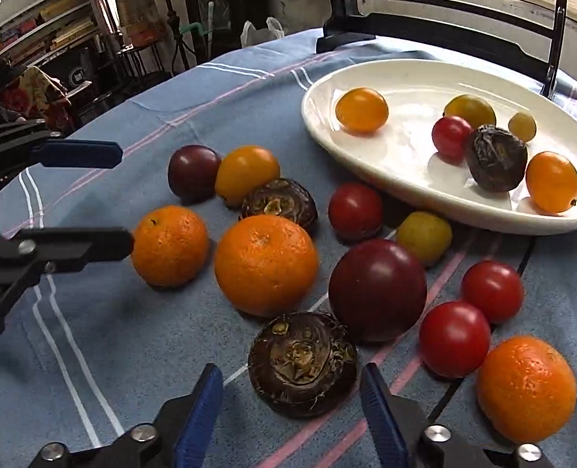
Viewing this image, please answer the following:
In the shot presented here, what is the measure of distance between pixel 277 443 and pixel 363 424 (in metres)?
0.034

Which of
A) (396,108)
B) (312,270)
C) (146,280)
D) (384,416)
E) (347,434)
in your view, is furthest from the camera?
(396,108)

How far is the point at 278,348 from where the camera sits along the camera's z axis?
0.370ft

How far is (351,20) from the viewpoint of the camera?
1.513 feet

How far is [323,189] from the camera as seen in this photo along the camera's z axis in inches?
8.09

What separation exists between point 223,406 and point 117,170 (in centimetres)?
24.6

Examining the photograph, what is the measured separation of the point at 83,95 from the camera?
113.77 inches

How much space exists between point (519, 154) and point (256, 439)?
0.209 m

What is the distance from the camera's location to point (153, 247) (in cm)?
15.0

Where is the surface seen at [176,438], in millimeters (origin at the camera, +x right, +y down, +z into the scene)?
(-29, 51, 67)

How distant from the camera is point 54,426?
10.8 centimetres

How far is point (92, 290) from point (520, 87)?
0.411 metres

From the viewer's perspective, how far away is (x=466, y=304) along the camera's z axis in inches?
4.38

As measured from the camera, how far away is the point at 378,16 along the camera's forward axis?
1.398ft

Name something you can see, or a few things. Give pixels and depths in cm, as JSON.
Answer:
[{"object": "large plum", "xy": [378, 289], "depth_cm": 11.2}, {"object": "small yellow-green fruit", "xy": [424, 236], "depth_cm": 14.3}]

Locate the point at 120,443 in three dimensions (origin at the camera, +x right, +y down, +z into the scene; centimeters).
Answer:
(-4.2, 4.9, 6.0)

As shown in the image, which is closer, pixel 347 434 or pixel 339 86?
pixel 347 434
